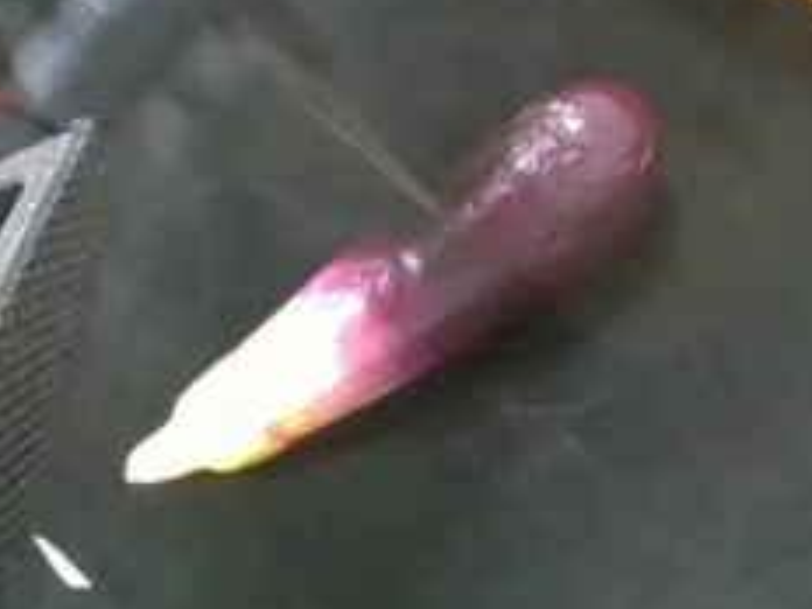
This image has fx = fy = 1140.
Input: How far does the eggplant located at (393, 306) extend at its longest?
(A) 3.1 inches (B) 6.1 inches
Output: B
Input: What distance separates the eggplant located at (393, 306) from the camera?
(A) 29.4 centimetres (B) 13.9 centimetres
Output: A
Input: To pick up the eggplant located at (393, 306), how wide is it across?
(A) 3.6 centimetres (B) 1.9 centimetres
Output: A
